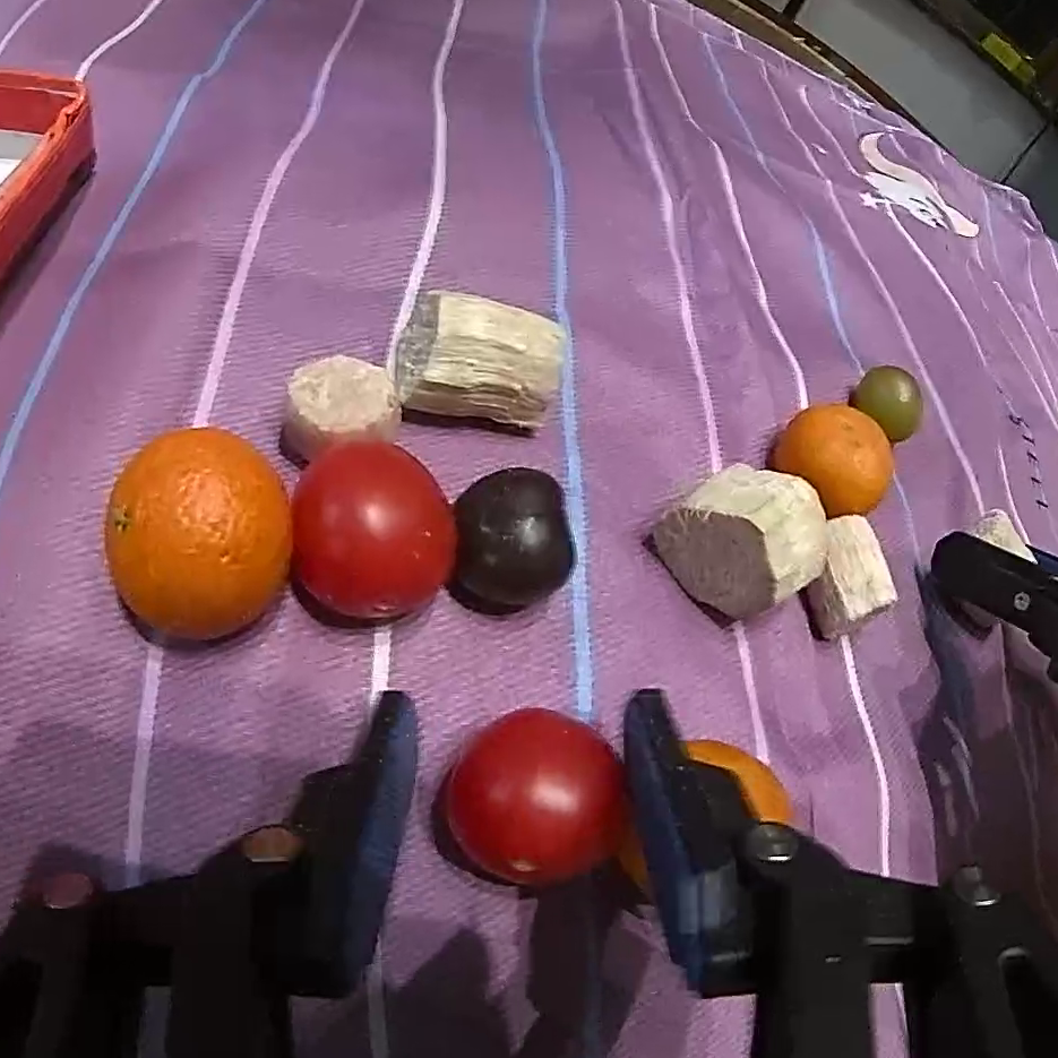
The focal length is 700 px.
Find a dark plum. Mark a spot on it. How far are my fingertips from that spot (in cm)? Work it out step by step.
Where the fingertips would meet: pixel (519, 710), depth ≈ 13.1 cm
Dark plum: pixel (514, 541), depth ≈ 13.3 cm
Ahead = object depth - fingertip depth = 13.3 - 13.1 = 0.2 cm
Right of the fingertips ≈ -0.1 cm
Down from the fingertips ≈ -3.2 cm
Total distance = √(ahead² + right² + down²) = √(0.2² + (-0.1)² + (-3.2)²) = 3.2 cm
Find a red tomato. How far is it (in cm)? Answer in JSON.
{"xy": [533, 796], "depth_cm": 10.4}
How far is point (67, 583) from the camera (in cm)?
11.3
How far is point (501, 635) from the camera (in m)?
0.142
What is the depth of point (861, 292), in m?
0.265
